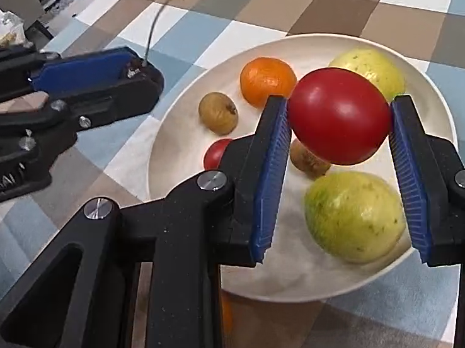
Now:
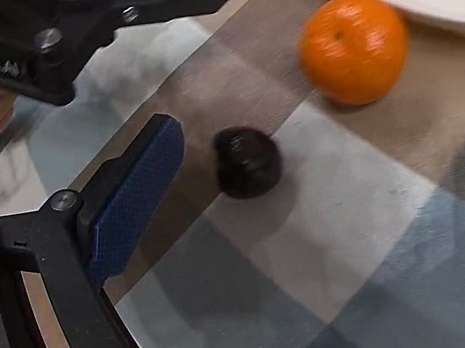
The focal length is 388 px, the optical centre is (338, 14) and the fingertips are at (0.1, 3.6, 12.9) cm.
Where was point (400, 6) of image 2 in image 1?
[225, 287]
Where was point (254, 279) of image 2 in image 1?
out of view
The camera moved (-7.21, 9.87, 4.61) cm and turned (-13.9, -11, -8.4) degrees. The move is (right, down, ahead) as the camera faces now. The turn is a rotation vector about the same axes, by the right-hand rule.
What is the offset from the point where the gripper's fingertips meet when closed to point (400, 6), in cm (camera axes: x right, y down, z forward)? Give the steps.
In image 1: (225, 287)
Lens distortion: too large to triangulate
Depth: about 16.3 cm
Right of the camera = (x - centre x) * depth / focal length = (400 - 338) * 16.3 / 388 = 2.6 cm
Down from the camera = (y - centre y) * depth / focal length = (6 - 14) * 16.3 / 388 = -0.3 cm
From the fingertips = (right, down, depth) - fingertips = (2.6, -0.3, 16.3) - (0.1, 3.6, 12.9) = (2.5, -3.9, 3.4) cm
Would closing now pinch that exact spot? no
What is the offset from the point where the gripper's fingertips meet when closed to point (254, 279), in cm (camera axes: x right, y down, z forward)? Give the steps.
In image 1: out of view, so can't triangulate
Depth: about 12.4 cm
Right of the camera: about -3.3 cm
Down from the camera: about 10.5 cm
From the fingertips = (right, down, depth) - fingertips = (-3.3, 10.5, 12.4) - (0.1, 3.6, 12.9) = (-3.4, 6.9, -0.5) cm
Would closing now pinch that exact spot? no
